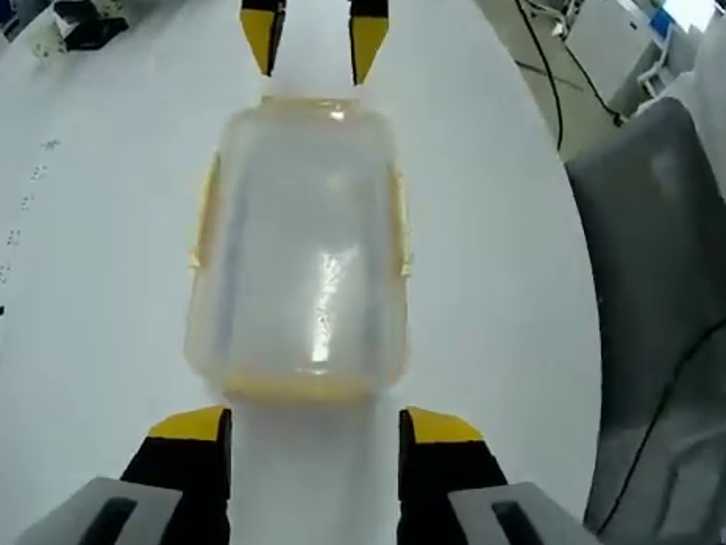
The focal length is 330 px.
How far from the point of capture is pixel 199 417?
0.290 ft

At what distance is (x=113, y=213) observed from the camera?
0.742ft

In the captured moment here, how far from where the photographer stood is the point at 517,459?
0.210 meters

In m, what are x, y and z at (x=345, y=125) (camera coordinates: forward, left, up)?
(0.282, 0.013, 0.134)

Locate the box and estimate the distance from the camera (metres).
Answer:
(300, 255), 0.238 metres

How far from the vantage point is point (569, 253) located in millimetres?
274

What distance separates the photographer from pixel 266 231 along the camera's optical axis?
24.0cm

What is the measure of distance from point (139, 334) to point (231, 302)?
0.257 feet

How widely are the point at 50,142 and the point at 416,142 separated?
1.396ft

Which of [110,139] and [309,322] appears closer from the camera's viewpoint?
[309,322]

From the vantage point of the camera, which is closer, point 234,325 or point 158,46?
point 234,325

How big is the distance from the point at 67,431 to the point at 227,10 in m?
0.554

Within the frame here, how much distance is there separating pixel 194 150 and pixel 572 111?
2261 mm

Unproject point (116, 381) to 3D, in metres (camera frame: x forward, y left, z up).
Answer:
(0.187, 0.180, -0.086)

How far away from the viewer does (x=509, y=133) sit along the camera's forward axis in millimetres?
311

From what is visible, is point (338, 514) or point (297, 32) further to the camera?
point (297, 32)

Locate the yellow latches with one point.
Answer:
(202, 210)

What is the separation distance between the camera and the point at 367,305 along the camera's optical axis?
9.18 inches

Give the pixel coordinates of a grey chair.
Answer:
(673, 327)

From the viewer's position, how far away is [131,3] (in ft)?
1.073

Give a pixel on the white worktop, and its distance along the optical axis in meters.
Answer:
(58, 278), 0.199 meters
